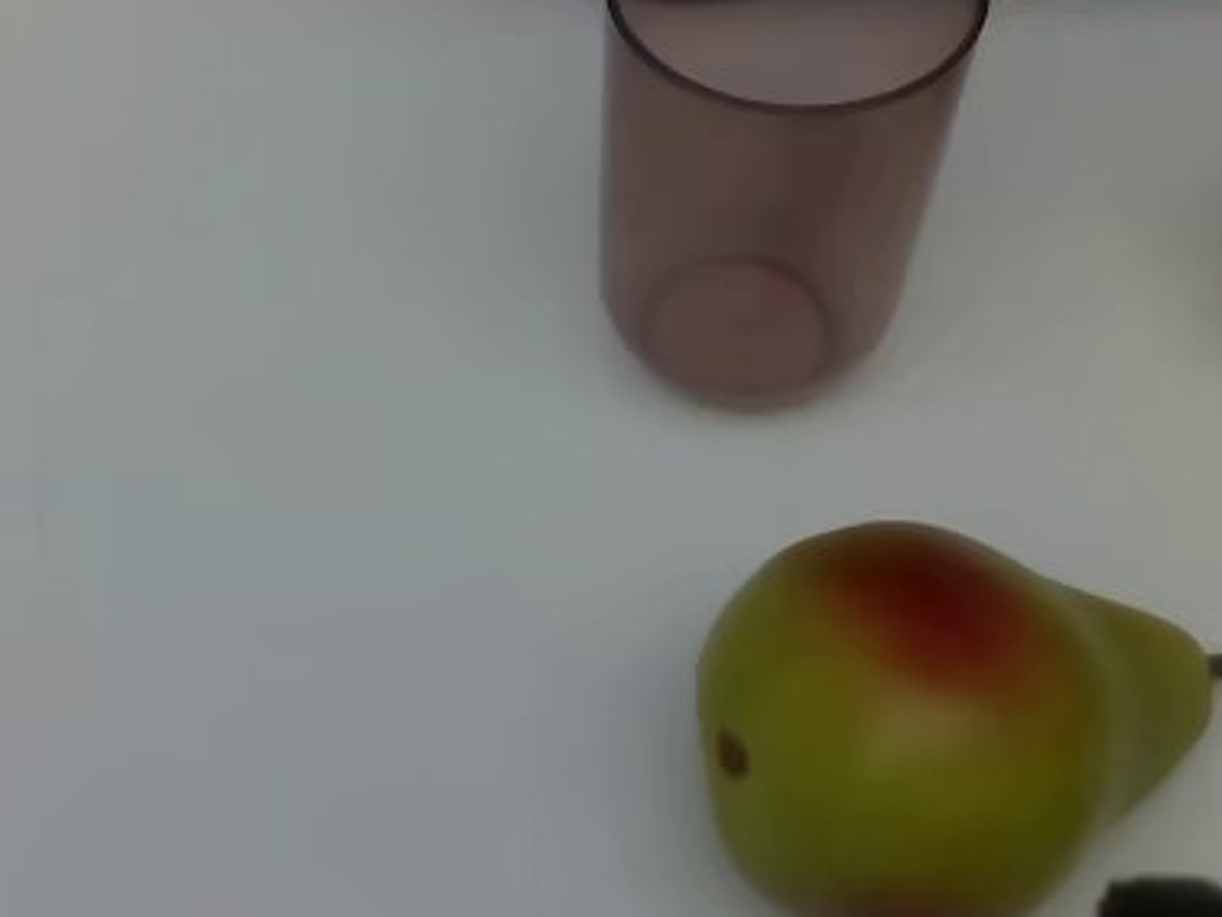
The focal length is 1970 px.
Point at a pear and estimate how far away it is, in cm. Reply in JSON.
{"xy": [924, 733], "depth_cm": 27.6}
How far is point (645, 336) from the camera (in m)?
0.36
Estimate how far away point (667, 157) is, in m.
0.32
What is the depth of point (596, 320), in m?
0.39
